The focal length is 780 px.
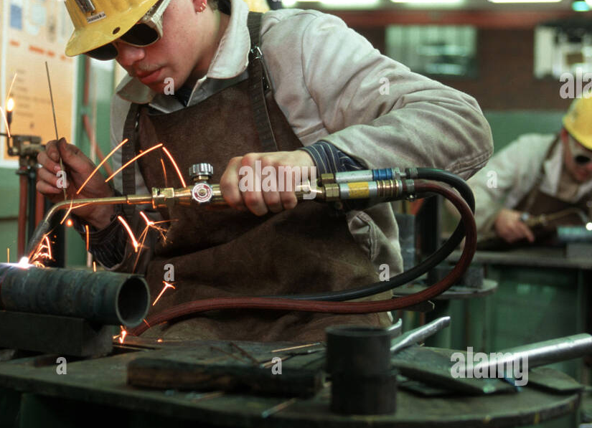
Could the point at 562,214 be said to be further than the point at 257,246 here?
Yes

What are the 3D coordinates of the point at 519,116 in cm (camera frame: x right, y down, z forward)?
(212, -93, 747)

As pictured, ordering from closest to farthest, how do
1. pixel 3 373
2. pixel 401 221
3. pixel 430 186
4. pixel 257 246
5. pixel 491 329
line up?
pixel 3 373, pixel 430 186, pixel 257 246, pixel 401 221, pixel 491 329

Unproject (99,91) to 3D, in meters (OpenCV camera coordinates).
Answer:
(-0.86, -0.54, 3.41)

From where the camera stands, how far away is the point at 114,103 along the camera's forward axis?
6.92 feet

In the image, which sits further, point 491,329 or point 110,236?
point 491,329

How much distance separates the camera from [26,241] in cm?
236

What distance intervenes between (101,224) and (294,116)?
584 millimetres

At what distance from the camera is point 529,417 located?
1034 mm

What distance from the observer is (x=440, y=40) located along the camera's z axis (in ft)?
45.4

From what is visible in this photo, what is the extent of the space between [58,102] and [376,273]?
5.85 ft

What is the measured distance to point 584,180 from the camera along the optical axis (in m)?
4.48

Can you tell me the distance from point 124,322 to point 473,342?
97.5 inches

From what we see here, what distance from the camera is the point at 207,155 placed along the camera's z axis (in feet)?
6.03

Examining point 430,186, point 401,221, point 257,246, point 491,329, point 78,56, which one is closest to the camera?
point 430,186

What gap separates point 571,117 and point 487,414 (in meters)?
3.85

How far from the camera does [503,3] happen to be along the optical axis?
12.9m

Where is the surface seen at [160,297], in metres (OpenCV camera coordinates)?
(-0.33, 0.20, 1.89)

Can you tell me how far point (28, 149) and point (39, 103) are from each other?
2.40 ft

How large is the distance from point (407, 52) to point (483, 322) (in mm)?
10992

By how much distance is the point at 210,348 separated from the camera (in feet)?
4.51

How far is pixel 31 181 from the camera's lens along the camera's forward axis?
2289mm

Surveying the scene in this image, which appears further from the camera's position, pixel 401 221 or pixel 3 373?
pixel 401 221
